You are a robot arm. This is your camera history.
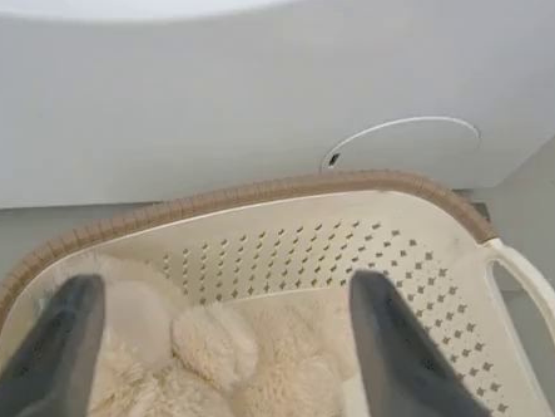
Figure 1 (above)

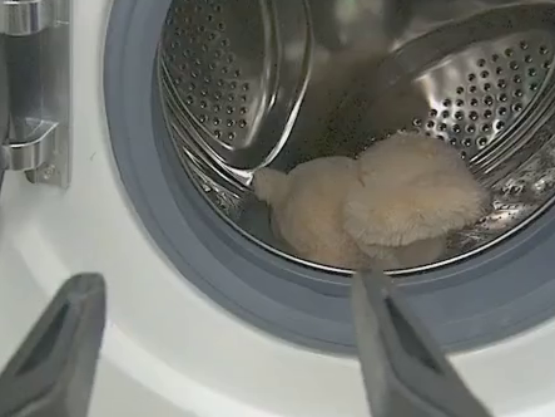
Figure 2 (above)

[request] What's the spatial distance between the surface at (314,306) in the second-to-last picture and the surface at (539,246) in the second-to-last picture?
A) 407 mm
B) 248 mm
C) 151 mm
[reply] B)
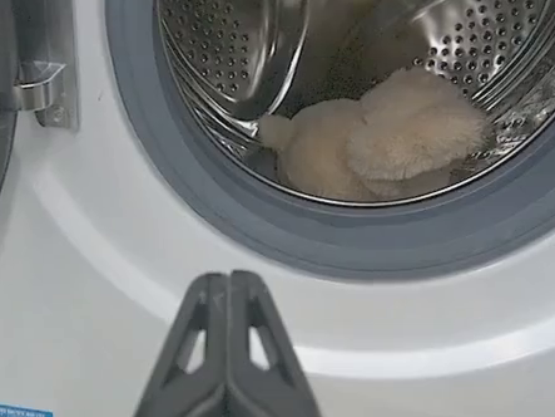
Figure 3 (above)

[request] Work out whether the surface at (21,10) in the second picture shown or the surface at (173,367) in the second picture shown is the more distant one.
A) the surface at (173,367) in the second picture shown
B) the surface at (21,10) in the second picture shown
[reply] A)
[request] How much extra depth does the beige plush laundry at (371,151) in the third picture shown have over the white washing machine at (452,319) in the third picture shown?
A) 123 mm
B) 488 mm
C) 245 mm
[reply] A)
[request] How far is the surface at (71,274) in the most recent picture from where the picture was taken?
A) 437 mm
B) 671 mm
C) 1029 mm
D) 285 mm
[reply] A)
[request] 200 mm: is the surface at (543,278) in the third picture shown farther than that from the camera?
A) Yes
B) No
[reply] A)
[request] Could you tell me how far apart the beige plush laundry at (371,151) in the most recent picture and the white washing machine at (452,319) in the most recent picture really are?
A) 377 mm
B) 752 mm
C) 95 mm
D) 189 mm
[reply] D)
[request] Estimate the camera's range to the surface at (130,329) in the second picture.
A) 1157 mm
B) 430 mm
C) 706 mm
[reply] B)
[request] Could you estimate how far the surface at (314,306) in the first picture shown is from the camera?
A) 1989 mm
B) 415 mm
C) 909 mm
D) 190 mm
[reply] B)
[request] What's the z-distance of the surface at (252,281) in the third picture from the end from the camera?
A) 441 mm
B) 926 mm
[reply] A)
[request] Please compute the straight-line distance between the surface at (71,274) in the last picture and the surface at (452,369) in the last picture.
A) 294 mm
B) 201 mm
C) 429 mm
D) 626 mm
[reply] A)
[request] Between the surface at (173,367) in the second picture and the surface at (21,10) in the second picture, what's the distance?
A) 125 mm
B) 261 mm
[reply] B)
